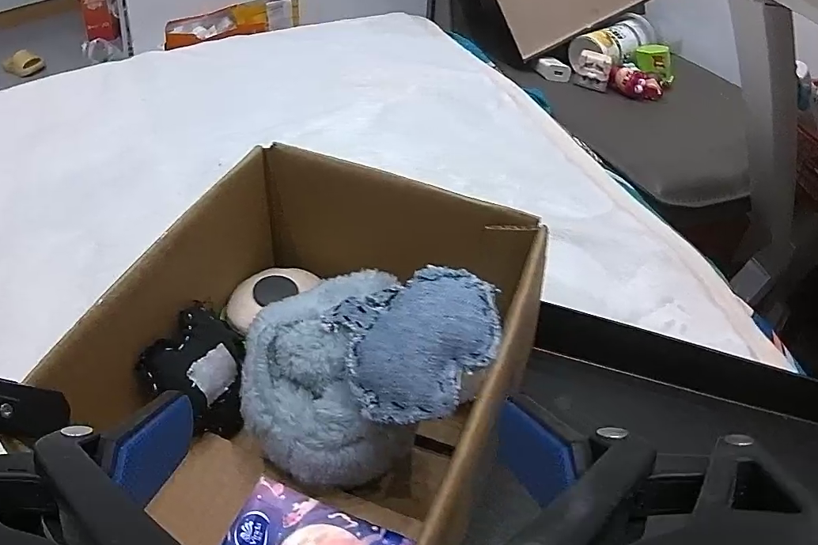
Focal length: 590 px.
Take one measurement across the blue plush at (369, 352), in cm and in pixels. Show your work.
Physical span ~ 9.1 cm
Edge pixels: (365, 271), (377, 477)
Span in the image = sqrt((377 - 365)**2 + (477 - 271)**2) = 206 px
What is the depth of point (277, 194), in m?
0.318
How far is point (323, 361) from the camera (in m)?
0.233
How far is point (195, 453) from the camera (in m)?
0.266
